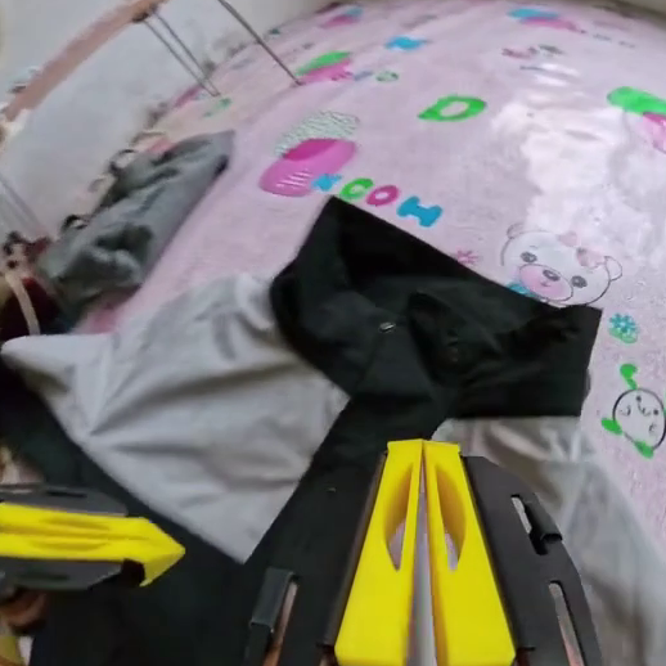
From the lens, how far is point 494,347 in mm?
241

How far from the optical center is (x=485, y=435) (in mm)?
203

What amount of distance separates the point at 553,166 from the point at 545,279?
17.3 centimetres

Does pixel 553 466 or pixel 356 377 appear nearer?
pixel 553 466

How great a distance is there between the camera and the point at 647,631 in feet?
0.311

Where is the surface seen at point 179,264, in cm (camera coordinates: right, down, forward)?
(-22.2, -10.7, 51.9)

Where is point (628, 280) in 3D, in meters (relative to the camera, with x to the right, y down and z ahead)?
(0.247, -0.064, 0.250)

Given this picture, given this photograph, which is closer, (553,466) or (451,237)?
(553,466)

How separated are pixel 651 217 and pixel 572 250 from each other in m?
0.109

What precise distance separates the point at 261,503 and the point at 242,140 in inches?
25.47

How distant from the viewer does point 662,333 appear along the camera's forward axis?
0.215m

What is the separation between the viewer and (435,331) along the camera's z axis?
269 millimetres

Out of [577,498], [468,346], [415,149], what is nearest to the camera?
[577,498]

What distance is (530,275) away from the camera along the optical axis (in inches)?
11.33

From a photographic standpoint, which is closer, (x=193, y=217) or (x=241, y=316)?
(x=241, y=316)

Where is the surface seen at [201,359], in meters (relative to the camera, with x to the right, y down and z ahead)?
(-0.117, 0.018, 0.317)

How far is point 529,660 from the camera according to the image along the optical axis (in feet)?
0.121

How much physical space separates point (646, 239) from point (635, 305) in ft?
0.283

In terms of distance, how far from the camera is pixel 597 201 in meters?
0.304

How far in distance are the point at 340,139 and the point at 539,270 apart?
37.0 centimetres

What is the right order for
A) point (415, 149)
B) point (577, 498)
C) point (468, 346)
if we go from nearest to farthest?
point (577, 498) → point (468, 346) → point (415, 149)

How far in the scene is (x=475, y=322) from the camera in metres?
0.264

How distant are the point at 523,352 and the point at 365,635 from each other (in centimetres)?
20.8
